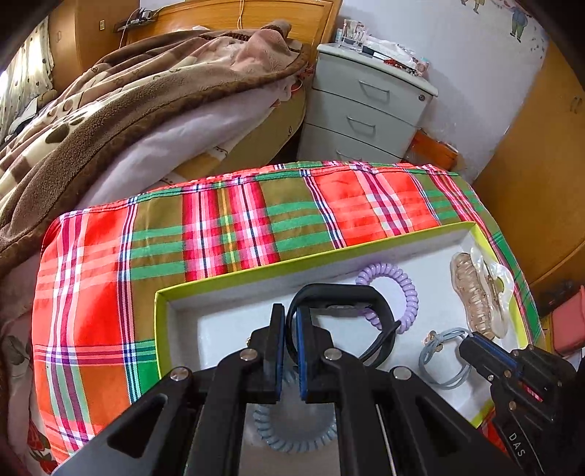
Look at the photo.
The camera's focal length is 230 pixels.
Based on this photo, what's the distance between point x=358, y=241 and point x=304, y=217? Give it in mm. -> 47 mm
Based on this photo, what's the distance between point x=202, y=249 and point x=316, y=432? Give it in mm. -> 139 mm
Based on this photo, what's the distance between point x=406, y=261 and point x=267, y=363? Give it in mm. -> 143 mm
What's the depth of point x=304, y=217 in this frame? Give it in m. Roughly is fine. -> 0.17 m
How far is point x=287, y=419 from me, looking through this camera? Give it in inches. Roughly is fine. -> 4 in
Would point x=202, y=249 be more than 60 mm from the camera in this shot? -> yes
